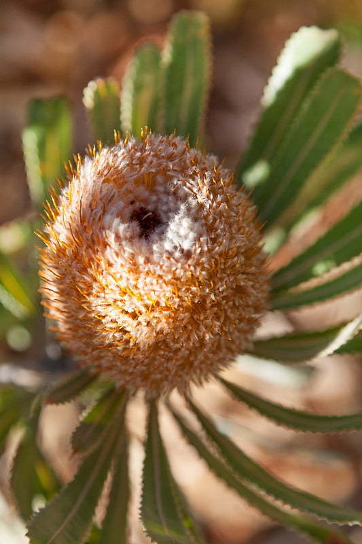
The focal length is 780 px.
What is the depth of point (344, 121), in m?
0.307
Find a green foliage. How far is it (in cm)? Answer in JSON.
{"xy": [186, 74], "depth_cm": 32.6}
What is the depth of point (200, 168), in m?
0.255
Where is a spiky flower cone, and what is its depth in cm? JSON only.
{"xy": [152, 265], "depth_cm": 24.3}
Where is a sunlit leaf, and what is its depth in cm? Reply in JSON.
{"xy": [287, 96], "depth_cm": 31.5}
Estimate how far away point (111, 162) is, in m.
0.253
